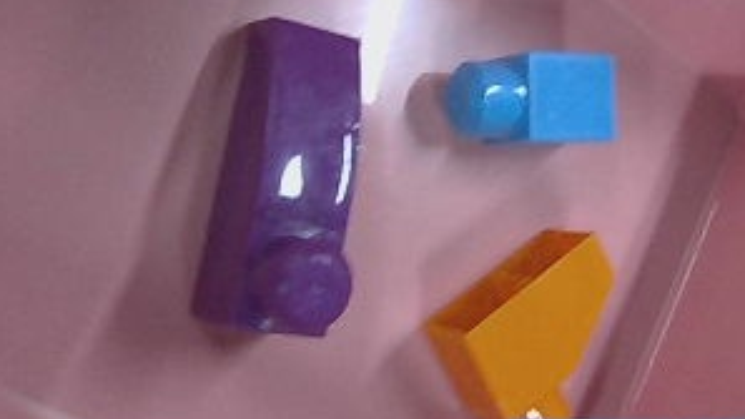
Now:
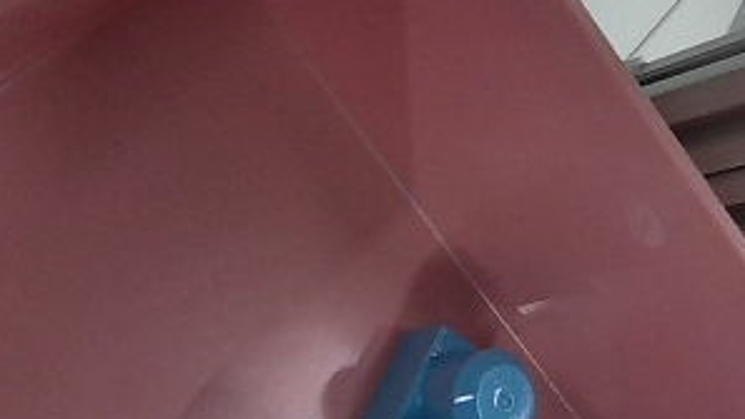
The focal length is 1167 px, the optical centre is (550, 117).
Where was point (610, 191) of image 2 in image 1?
out of view
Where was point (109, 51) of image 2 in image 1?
out of view
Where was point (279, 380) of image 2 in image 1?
out of view
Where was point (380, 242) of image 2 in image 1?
out of view
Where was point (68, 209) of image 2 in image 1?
out of view
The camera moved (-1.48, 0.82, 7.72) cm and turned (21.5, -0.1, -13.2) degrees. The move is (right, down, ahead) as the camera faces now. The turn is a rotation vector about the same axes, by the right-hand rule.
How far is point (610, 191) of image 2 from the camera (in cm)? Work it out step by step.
Match in image 1: out of view, so can't triangulate
Depth ≈ 29.1 cm
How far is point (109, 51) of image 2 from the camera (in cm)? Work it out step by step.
Match in image 1: out of view, so can't triangulate
Depth ≈ 29.7 cm
